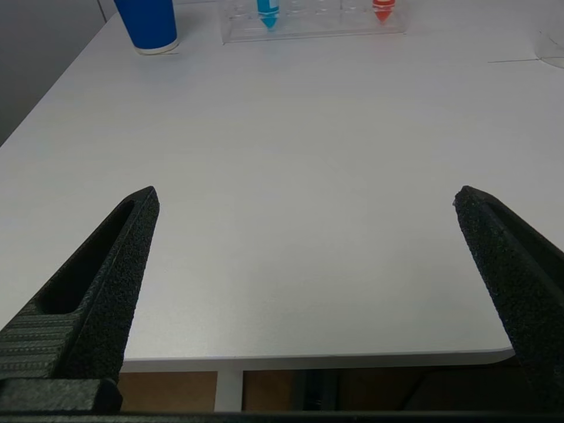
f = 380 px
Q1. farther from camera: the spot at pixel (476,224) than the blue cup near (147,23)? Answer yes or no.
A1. No.

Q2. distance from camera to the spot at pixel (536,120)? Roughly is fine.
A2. 0.34 metres.

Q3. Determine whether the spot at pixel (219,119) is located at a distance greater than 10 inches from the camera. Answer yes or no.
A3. Yes.

